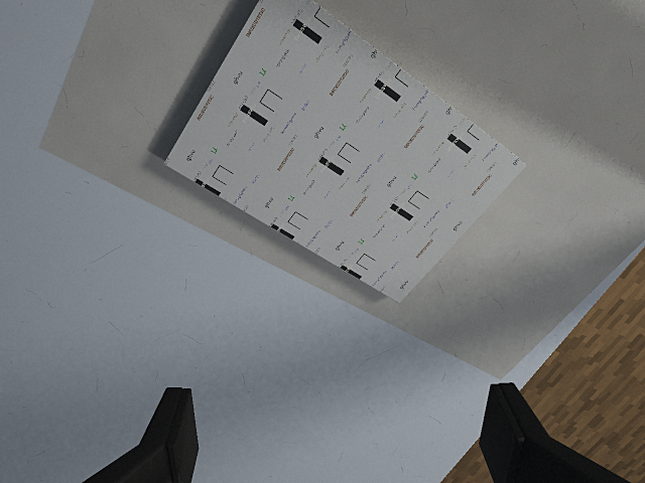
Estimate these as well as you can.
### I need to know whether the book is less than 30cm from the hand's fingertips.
Yep

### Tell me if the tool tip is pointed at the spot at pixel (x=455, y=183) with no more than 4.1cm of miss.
Nope

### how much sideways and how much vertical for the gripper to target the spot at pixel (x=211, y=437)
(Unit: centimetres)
10.6 left, 29.2 down

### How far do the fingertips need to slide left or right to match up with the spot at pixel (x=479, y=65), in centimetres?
10.9 right

